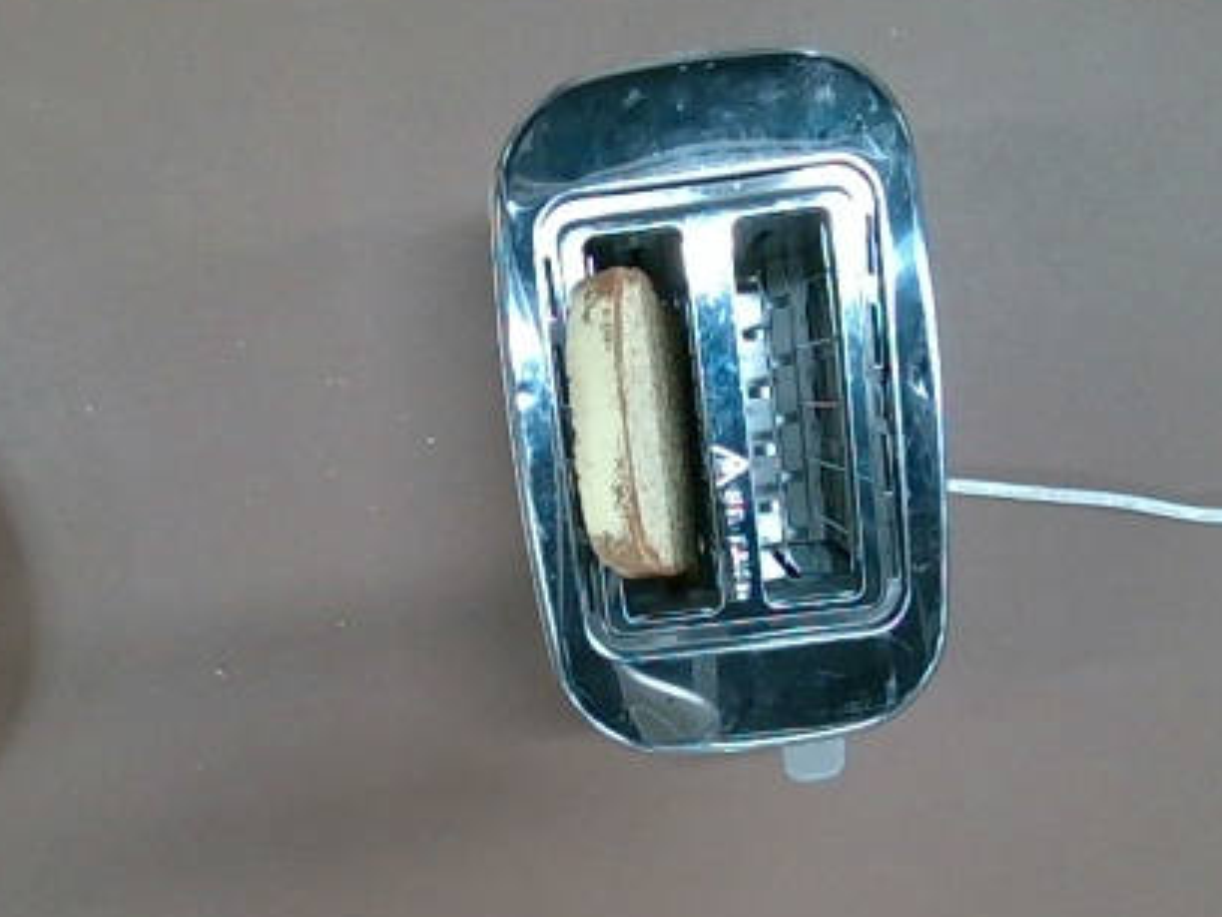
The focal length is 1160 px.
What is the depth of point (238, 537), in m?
0.619
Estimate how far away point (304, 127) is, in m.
0.577
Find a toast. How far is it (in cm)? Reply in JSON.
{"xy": [633, 421], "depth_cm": 39.6}
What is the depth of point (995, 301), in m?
0.574
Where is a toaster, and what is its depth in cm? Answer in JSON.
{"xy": [720, 403], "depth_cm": 41.5}
